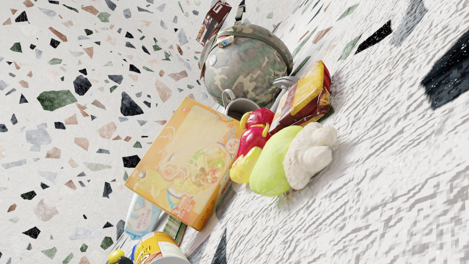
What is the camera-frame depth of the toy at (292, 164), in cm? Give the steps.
Opposite edges: (256, 193), (329, 125)
Actual size across the view ≈ 10.5 cm
Size in the image = sqrt((329 - 256)^2 + (193 - 125)^2) = 100 px
Focal length ≈ 340 px
Depth = focal length * actual size / size in the image = 340 * 10.5 / 100 = 35.7 cm
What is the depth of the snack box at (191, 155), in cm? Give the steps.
Opposite edges: (220, 112), (162, 209)
Actual size across the view ≈ 20.3 cm
Size in the image = sqrt((220 - 162)^2 + (209 - 112)^2) = 113 px
Depth = focal length * actual size / size in the image = 340 * 20.3 / 113 = 61.1 cm
